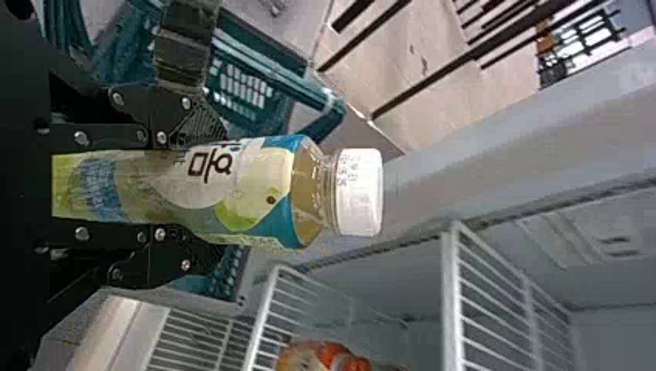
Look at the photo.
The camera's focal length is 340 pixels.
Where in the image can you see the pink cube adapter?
I can't spot any pink cube adapter.
Locate a bottle and estimate the distance from the camera (metres).
254,190, 0.138m
